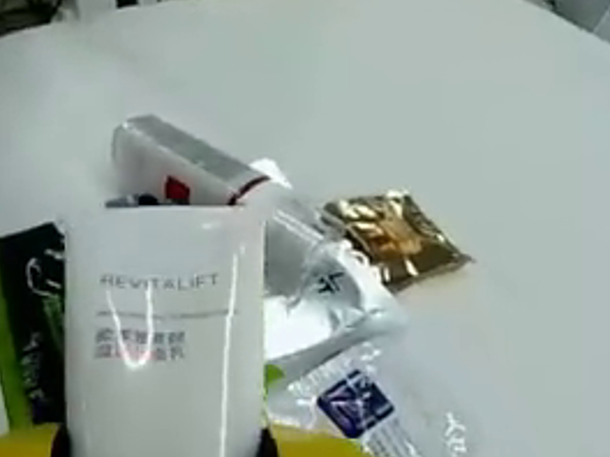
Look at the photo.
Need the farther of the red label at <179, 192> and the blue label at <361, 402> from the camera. the red label
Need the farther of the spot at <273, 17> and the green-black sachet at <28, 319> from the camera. the spot at <273, 17>
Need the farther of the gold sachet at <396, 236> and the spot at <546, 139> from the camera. the spot at <546, 139>
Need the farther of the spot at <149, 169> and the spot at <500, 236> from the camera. the spot at <500, 236>
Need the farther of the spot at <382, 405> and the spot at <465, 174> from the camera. the spot at <465, 174>
